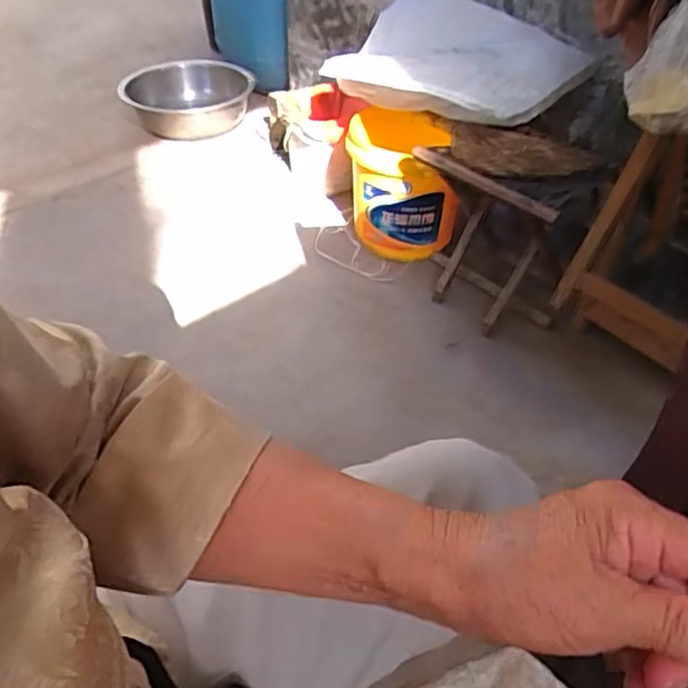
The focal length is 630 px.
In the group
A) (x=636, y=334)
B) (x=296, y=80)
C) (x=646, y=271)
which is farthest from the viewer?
(x=296, y=80)

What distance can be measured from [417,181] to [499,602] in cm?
113.7

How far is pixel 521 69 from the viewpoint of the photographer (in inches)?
43.80

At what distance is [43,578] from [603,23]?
3.774ft

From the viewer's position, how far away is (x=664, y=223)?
1.10 m

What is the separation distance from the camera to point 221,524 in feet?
0.94

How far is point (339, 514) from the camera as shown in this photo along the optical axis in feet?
0.89

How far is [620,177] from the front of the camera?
1045 millimetres

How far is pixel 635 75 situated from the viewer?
0.87 meters

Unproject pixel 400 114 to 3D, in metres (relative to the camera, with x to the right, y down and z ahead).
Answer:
(0.123, -0.492, 1.334)

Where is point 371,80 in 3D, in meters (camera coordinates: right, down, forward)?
(0.056, -0.534, 1.266)

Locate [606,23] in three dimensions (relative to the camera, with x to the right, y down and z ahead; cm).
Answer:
(43.8, -53.5, 101.4)

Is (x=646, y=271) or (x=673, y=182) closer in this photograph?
(x=673, y=182)

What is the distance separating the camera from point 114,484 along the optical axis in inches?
11.13

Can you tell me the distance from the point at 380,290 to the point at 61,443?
1.13 metres

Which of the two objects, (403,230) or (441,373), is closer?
(441,373)

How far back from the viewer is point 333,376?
1.24 metres

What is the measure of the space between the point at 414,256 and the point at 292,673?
1090mm

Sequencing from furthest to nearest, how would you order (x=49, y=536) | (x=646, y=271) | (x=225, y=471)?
(x=646, y=271) > (x=225, y=471) > (x=49, y=536)

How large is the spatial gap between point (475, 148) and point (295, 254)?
78.7 cm

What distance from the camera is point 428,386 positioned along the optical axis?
47.07 inches

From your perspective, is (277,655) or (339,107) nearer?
(277,655)

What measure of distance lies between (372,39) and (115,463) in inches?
54.93
